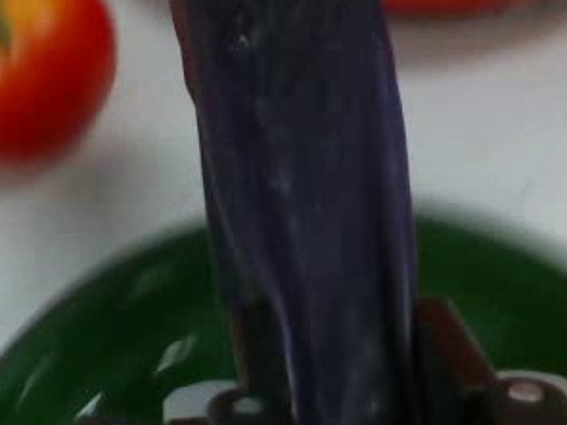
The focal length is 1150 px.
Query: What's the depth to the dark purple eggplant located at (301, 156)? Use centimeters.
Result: roughly 18.5 cm
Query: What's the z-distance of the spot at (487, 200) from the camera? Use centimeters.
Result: roughly 33.3 cm
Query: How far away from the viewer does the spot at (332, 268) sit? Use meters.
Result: roughly 0.185 m
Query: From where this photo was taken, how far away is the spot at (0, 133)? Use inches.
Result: roughly 11.7 in
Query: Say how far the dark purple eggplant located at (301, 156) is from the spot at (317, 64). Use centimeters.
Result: roughly 1.5 cm
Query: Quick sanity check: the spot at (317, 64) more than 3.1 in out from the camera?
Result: yes
